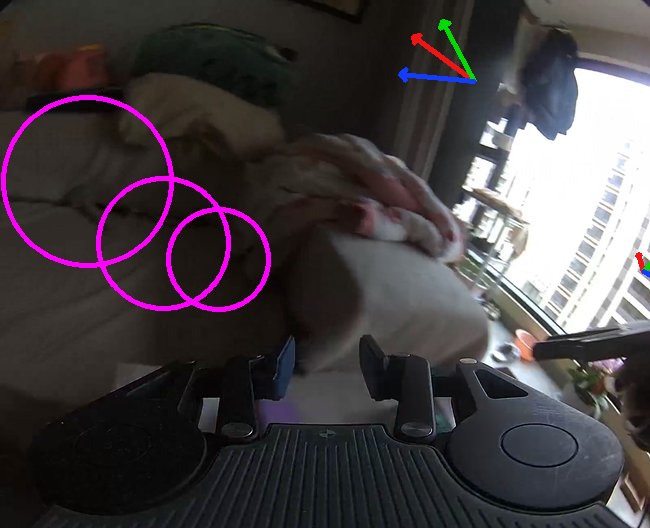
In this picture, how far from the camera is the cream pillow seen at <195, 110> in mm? Approximately 624 mm.
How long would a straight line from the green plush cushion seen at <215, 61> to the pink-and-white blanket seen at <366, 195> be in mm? approx 534 mm
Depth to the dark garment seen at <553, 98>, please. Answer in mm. Close to 1322 mm.
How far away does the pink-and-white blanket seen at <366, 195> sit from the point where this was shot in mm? I'd say 553 mm.
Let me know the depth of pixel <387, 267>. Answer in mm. The depth is 428 mm.
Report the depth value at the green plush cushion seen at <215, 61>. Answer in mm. It's roughly 608 mm from the lens.
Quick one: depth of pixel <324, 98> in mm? Roughly 966 mm from the viewpoint.
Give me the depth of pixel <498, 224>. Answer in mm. Pixel <498, 224> sits about 2006 mm away.
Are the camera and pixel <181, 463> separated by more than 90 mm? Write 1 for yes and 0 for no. 0
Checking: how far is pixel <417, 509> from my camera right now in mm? Pixel <417, 509> sits about 37 mm away.
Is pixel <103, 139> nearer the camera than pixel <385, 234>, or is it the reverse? Pixel <385, 234>, I think.
